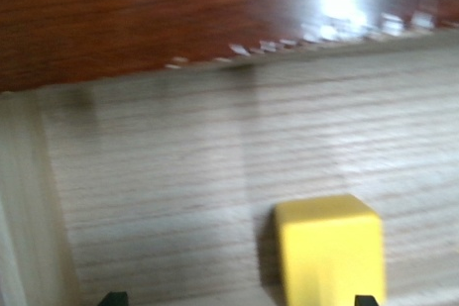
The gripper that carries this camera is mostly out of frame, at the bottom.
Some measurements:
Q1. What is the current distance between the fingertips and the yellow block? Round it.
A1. 5 cm

